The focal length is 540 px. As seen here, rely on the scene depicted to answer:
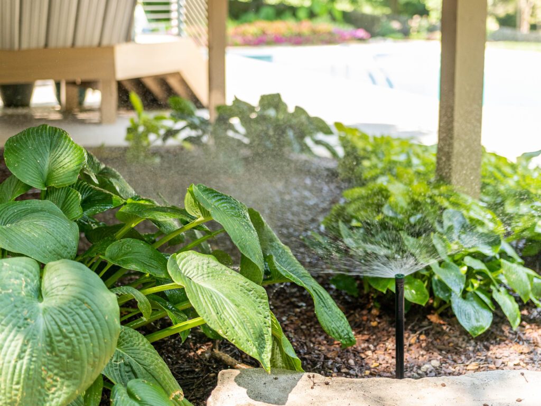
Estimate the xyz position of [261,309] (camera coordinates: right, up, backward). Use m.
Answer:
(-0.02, -0.24, -1.20)

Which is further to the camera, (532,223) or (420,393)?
(532,223)

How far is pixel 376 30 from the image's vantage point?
3.01 meters

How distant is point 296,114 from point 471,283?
1.73m

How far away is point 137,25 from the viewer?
10.0ft

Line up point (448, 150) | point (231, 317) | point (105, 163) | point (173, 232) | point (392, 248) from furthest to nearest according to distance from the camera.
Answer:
point (105, 163) > point (448, 150) > point (392, 248) > point (173, 232) > point (231, 317)

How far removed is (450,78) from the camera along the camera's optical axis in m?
2.43

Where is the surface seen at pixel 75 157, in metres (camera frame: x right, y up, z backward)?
(-0.54, 0.13, -1.48)

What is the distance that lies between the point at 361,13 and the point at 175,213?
2071 mm

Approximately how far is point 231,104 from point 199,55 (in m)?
0.38

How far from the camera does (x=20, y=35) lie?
254 centimetres

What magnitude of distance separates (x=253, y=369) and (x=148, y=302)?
0.36 m

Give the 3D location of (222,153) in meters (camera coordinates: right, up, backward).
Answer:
(-0.30, 0.30, -3.28)

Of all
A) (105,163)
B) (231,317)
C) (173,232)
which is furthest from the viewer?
(105,163)

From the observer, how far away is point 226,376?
140 centimetres

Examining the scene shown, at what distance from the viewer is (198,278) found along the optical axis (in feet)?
3.93

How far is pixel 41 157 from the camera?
1.49 meters

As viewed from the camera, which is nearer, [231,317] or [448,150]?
[231,317]

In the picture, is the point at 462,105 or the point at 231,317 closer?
the point at 231,317

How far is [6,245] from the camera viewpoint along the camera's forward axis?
113 centimetres

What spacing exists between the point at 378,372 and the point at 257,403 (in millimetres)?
634

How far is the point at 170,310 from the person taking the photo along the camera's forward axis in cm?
142

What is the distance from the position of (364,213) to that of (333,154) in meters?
0.93
